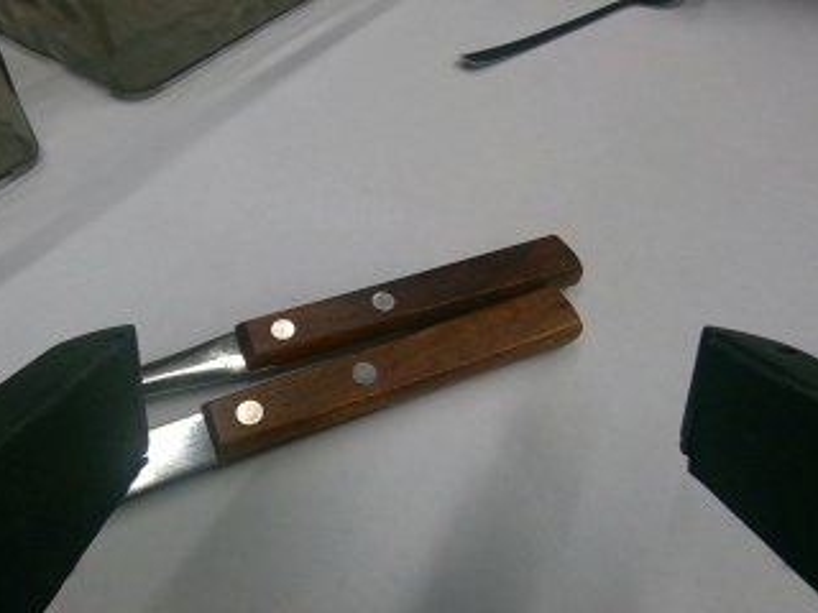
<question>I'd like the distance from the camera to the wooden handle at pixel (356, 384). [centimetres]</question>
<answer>roughly 13.0 cm</answer>
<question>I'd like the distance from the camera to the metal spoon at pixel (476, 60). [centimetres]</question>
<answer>roughly 23.9 cm</answer>
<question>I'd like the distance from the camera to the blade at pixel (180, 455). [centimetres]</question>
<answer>roughly 12.1 cm</answer>
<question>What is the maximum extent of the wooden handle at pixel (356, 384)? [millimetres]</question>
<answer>roughly 98 mm</answer>
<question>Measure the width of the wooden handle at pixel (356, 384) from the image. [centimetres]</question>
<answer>roughly 1.4 cm</answer>
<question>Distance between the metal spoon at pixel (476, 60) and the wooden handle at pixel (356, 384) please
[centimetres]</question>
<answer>roughly 17.3 cm</answer>
